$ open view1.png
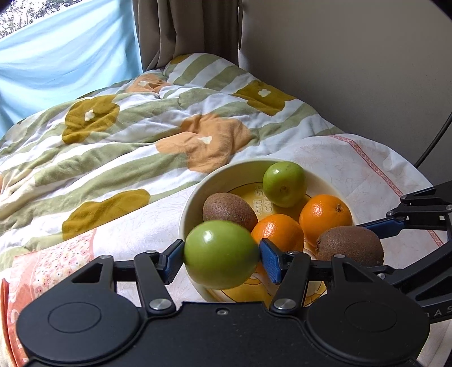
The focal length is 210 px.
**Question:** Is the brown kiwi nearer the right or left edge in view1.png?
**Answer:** Right.

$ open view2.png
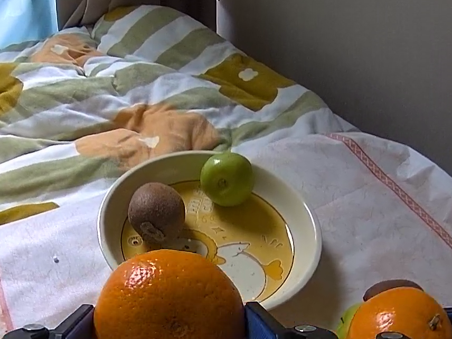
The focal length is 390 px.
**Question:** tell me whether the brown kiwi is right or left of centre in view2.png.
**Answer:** Left.

